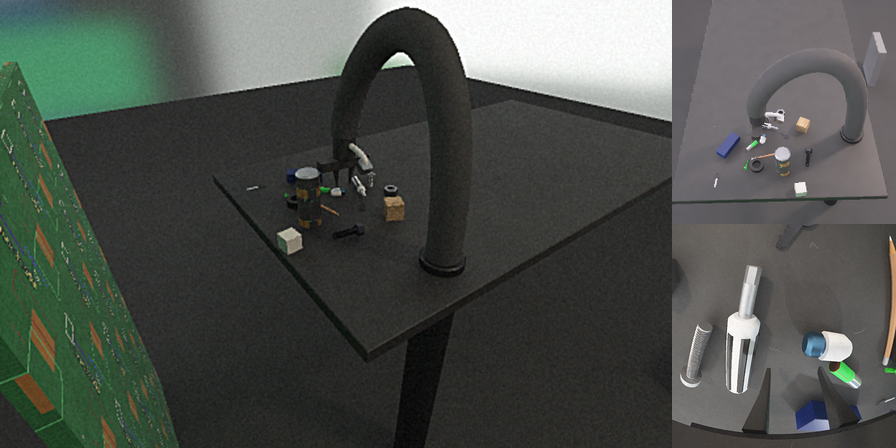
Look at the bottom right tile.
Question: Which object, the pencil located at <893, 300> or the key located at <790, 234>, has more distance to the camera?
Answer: the pencil

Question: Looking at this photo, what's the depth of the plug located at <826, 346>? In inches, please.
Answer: 3.5 inches

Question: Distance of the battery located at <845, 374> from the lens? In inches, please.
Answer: 4.4 inches

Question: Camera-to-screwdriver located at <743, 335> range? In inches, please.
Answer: 3.0 inches

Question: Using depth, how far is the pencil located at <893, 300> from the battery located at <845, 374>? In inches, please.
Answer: 3.1 inches

